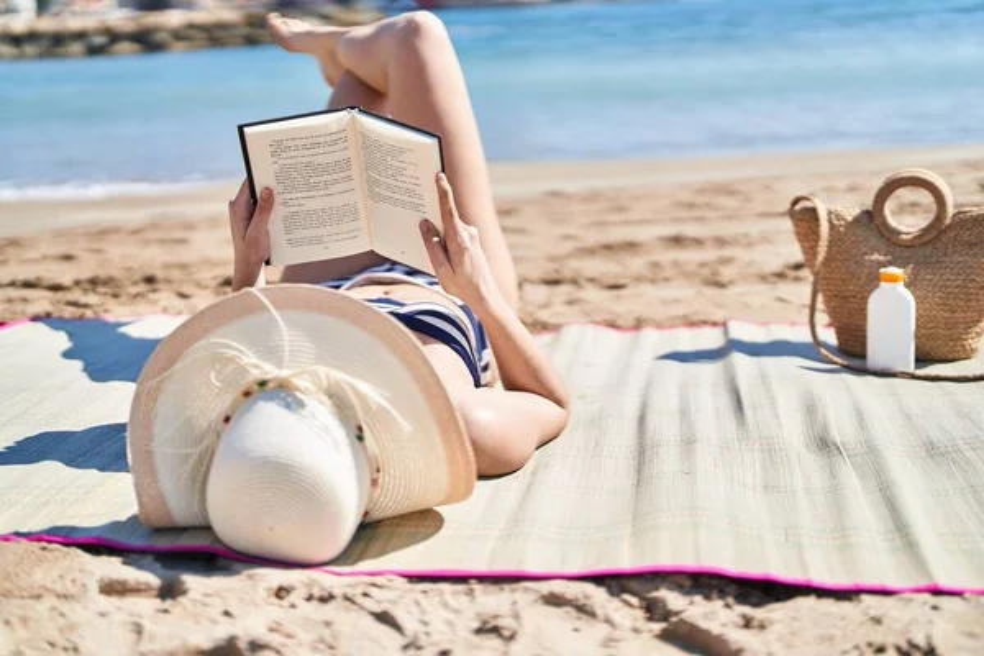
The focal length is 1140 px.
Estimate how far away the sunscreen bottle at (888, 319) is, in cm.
304.9
